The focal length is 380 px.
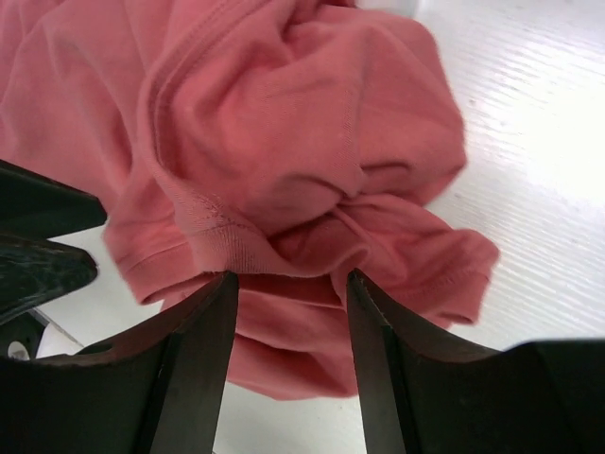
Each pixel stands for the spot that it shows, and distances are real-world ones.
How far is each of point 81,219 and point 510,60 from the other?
23.3 cm

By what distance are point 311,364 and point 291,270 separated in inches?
3.20

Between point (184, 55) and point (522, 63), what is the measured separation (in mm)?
175

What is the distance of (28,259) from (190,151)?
2.81 inches

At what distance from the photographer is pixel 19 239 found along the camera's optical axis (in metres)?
0.123

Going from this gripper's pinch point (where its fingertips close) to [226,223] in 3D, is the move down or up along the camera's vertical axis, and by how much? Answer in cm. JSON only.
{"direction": "up", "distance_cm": 2.2}

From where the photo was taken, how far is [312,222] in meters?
0.185

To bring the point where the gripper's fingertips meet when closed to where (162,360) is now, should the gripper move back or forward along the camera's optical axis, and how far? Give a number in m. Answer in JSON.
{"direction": "back", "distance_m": 0.077}

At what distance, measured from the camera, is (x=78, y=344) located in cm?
34.2

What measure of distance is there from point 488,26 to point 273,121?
0.142 meters

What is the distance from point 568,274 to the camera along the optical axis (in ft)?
0.653

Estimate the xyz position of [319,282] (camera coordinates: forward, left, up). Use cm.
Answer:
(20.6, -0.9, -2.9)

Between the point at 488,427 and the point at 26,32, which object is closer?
the point at 488,427

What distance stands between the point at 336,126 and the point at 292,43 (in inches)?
1.80

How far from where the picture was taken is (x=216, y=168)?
0.527 ft

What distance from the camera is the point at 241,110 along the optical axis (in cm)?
15.9

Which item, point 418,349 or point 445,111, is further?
point 445,111

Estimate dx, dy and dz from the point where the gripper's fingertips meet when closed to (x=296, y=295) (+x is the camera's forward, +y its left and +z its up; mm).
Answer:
(56, -1, -17)

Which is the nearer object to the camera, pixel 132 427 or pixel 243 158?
pixel 132 427

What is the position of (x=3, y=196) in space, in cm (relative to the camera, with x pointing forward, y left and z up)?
(15.0, 12.2, 1.4)

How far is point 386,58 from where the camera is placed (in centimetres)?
15.3

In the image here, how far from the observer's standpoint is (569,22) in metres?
0.191

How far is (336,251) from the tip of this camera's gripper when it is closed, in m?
0.042

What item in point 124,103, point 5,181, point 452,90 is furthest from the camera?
point 124,103

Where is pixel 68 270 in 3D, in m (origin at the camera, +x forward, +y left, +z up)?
(0.134, 0.086, -0.015)

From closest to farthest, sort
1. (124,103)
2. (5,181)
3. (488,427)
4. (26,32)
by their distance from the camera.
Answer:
(488,427), (5,181), (124,103), (26,32)

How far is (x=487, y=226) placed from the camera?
0.695ft
